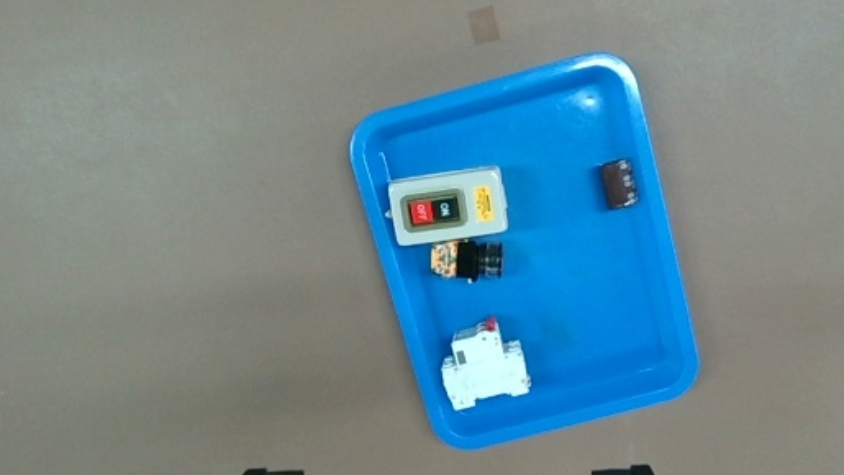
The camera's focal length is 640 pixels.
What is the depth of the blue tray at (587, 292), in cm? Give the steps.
True size ≈ 33.0 cm
Edges: (484, 84), (570, 424)
Apparent size = √((570 - 484)² + (424 - 84)²) = 351 px
Distance from the camera = focal length × true size / apparent size = 640 × 33.0 / 351 = 60.2 cm
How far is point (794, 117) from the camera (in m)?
0.592
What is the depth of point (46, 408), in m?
0.648
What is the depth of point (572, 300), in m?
0.622
